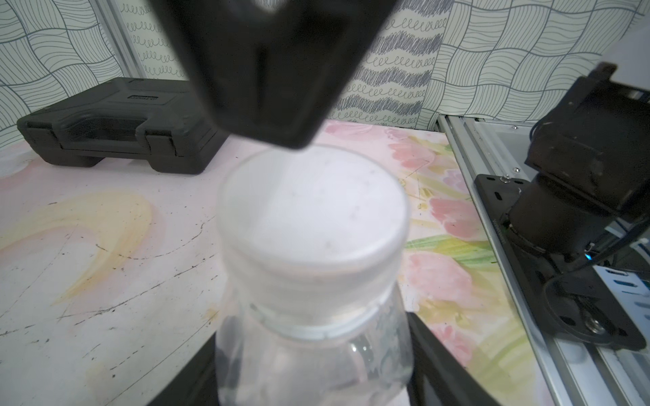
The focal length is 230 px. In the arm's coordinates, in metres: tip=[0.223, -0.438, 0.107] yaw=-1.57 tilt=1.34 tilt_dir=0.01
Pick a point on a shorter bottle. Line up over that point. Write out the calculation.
Shorter bottle: pixel (330, 264)
Going straight down, the gripper lands at: (324, 391)
Error right in the image: about 0.003 m
Error up in the image: about -0.016 m (measured in the arm's xy plane; from this camera angle, the point appears above the landing spot)
Image right, in the arm's axes = (cos(yaw), sin(yaw)) = (cos(-1.57), sin(-1.57)) = (0.001, -1.000)
Image up, in the arm's axes = (-sin(yaw), cos(yaw)) = (1.000, 0.001)
Move = error right * image right + error up * image up = 0.003 * (0.001, -1.000) + (-0.016) * (1.000, 0.001) = (-0.016, -0.003) m
New position = tip + move = (0.223, -0.438) + (-0.016, -0.003) = (0.207, -0.441) m
Length of the move = sqrt((-0.016)^2 + (-0.003)^2) = 0.016 m
Already lined up (within 0.02 m)? 0.016 < 0.02, so yes
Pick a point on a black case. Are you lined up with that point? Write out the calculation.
Black case: pixel (136, 119)
Going straight down, the gripper lands at: (324, 391)
Error right in the image: about -0.256 m
Error up in the image: about 0.266 m
Image right, in the arm's axes = (cos(yaw), sin(yaw)) = (cos(-1.57), sin(-1.57)) = (0.001, -1.000)
Image up, in the arm's axes = (-sin(yaw), cos(yaw)) = (1.000, 0.001)
Move = error right * image right + error up * image up = -0.256 * (0.001, -1.000) + 0.266 * (1.000, 0.001) = (0.266, 0.256) m
New position = tip + move = (0.223, -0.438) + (0.266, 0.256) = (0.489, -0.182) m
Length of the move = sqrt(0.266^2 + 0.256^2) = 0.369 m
Lined up (within 0.02 m)? 0.369 >= 0.02, so no
